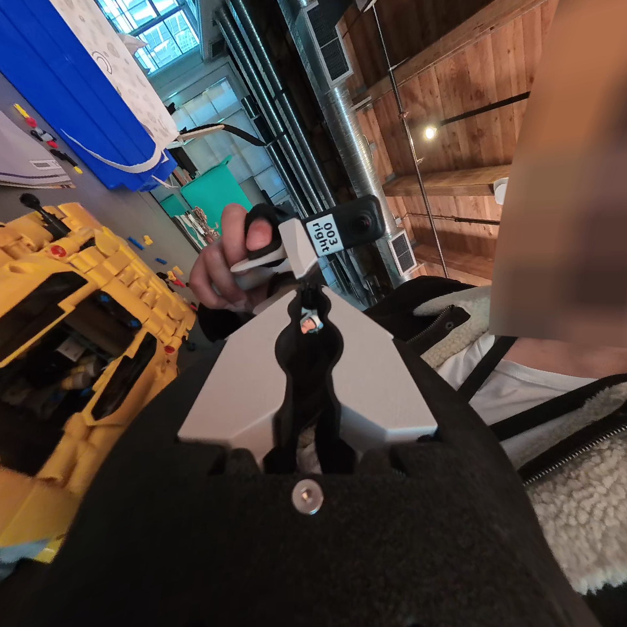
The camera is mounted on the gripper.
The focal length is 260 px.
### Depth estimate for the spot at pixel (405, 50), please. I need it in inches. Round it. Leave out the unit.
113

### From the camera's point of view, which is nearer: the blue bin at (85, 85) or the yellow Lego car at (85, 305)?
yellow Lego car

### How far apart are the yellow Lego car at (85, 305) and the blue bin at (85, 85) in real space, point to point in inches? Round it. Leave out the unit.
17

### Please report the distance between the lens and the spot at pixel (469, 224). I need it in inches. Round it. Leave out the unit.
141

